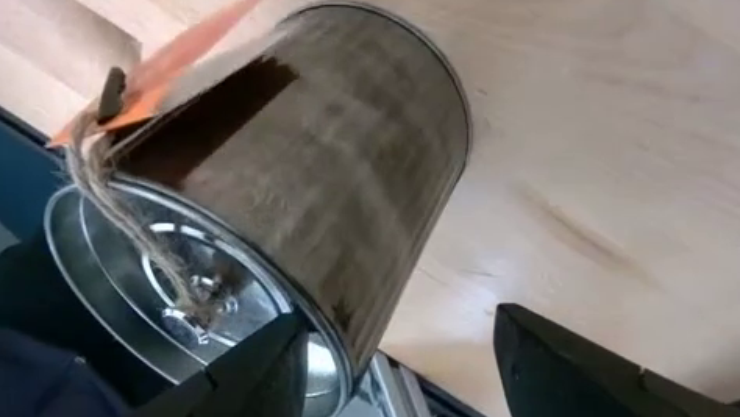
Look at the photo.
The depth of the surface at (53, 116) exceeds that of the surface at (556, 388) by 0.126 m.
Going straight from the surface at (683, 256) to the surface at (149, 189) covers 0.137 m.
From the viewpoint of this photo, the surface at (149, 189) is 0.089 m away.
